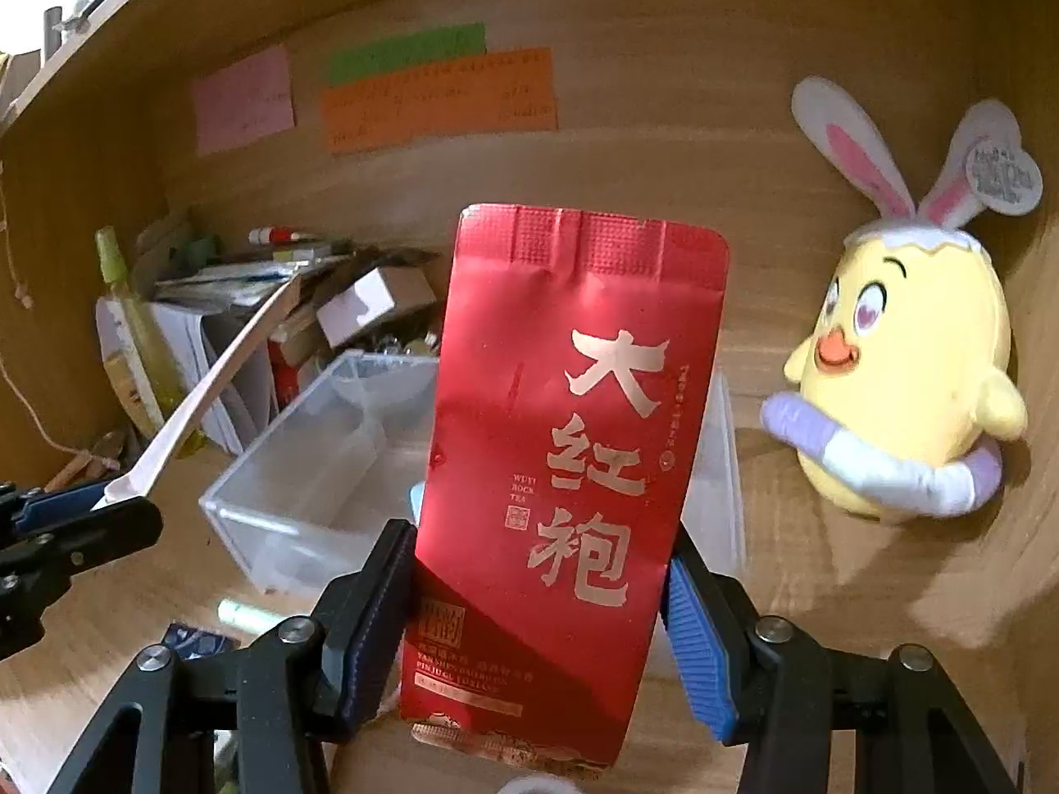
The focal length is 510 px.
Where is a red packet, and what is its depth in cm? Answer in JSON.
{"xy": [582, 323], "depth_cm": 9.1}
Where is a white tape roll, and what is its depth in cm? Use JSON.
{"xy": [519, 793], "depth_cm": 14.9}
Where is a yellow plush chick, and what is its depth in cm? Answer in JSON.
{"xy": [901, 378], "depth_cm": 20.5}
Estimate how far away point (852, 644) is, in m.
0.201
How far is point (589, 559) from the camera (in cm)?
9.4
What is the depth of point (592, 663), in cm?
9.4
